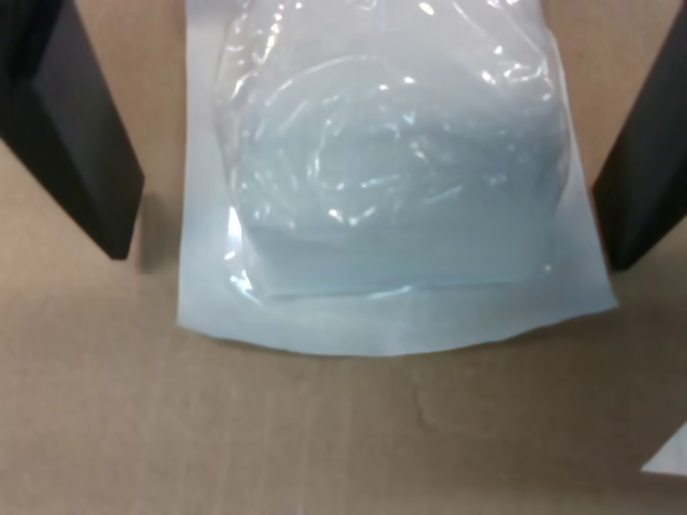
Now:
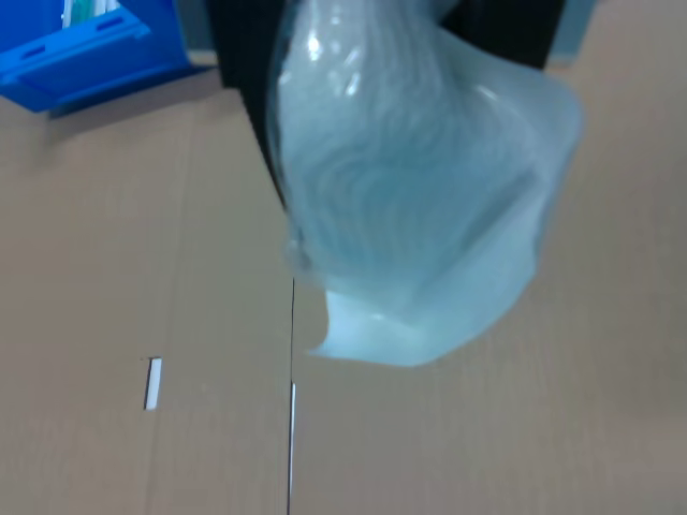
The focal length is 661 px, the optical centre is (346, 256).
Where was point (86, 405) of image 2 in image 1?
out of view
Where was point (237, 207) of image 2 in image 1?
out of view
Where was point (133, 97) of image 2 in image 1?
out of view
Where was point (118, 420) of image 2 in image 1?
out of view
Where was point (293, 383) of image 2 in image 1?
out of view
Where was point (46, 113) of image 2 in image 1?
out of view
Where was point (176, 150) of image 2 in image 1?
out of view
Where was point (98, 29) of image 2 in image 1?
out of view
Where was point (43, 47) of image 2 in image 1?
out of view
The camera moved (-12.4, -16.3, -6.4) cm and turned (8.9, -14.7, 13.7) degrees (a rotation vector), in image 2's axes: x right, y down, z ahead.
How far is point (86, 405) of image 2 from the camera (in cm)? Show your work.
Match in image 1: out of view, so can't triangulate
Depth ≈ 36.3 cm
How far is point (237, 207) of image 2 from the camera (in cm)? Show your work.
Match in image 1: out of view, so can't triangulate
Depth ≈ 38.3 cm
